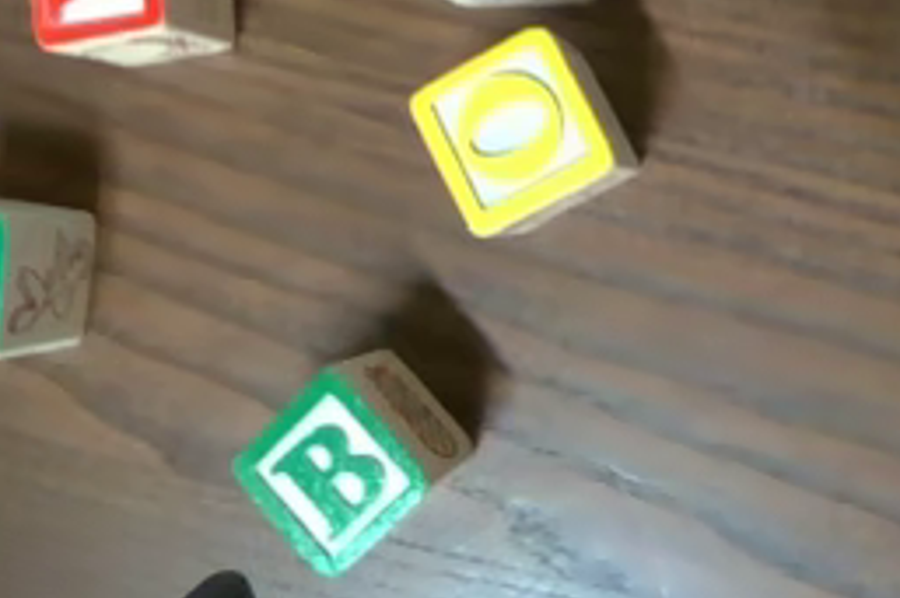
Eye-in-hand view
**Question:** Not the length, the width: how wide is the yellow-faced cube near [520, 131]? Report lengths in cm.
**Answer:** Something like 3.3 centimeters.

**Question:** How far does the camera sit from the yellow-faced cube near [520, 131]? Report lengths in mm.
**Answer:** Somewhere near 206 millimeters.

